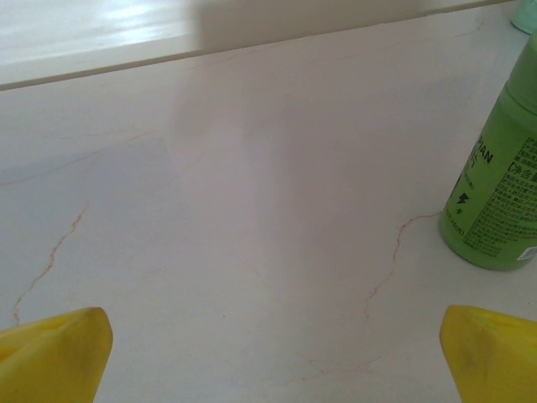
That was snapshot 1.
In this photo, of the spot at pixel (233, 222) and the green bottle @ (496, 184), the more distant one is the spot at pixel (233, 222).
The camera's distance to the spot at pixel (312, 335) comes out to 15.8 centimeters.
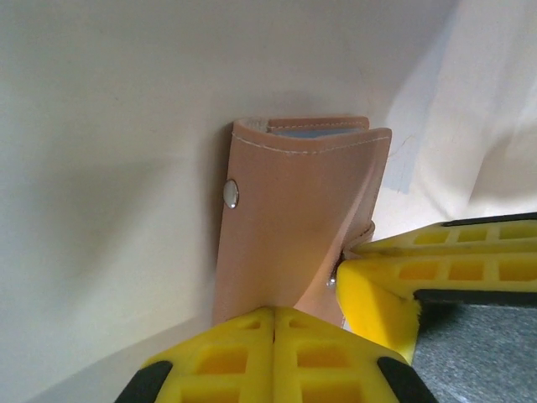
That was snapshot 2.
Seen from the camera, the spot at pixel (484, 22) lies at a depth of 25.2 centimeters.
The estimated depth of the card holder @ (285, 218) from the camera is 8.0 centimeters.
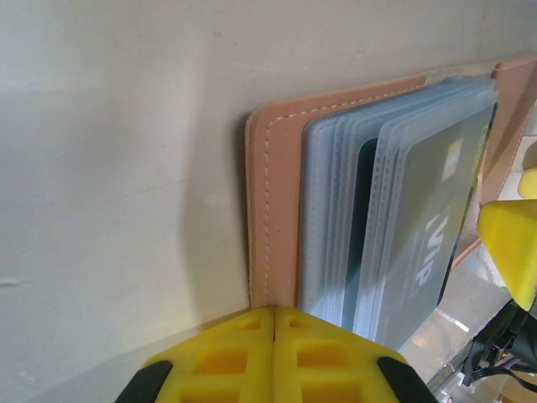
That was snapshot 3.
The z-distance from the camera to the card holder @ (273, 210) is 7.7 centimeters.
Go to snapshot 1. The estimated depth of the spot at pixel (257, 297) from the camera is 17.4 centimeters.
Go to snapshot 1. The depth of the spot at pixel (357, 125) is 26.7 centimeters.
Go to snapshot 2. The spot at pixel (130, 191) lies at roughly 6.4 centimeters from the camera.
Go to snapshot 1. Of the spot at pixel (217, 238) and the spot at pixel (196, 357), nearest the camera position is the spot at pixel (196, 357).
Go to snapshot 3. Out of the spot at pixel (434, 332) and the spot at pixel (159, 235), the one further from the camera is the spot at pixel (434, 332).
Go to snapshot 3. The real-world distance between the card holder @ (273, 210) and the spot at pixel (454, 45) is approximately 8.2 centimeters.
